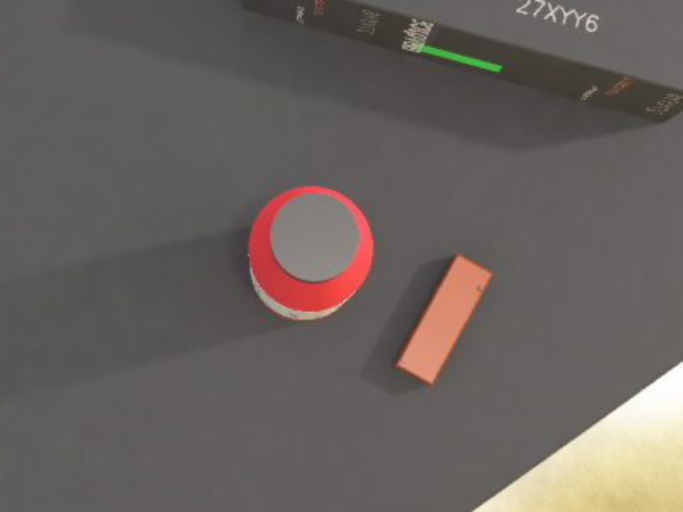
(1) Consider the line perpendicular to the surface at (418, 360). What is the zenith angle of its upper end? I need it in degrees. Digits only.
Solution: 0
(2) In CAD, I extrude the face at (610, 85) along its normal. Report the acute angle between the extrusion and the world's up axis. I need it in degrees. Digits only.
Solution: 90
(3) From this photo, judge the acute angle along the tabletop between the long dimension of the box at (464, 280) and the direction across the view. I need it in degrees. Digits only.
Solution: 61
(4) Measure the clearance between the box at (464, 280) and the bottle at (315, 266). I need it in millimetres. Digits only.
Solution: 31
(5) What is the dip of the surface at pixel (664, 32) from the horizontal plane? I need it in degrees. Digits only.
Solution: 0
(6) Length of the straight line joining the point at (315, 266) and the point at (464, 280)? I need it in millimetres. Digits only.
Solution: 130
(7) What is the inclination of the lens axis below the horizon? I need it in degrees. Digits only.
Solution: 83
